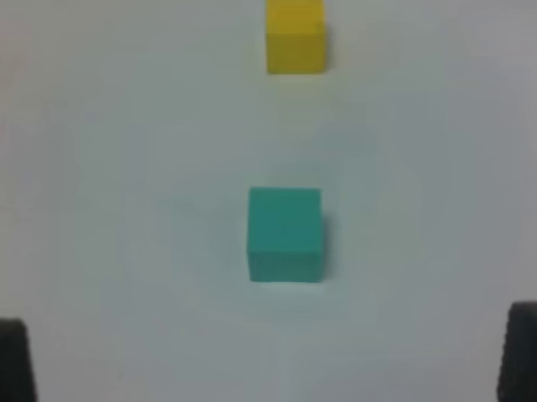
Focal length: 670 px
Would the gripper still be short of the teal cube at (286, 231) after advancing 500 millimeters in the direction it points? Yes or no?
no
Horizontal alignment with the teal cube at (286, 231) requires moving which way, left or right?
right
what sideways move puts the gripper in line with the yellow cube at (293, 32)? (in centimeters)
right: 4.5 centimeters
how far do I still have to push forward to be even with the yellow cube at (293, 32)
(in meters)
0.347 meters
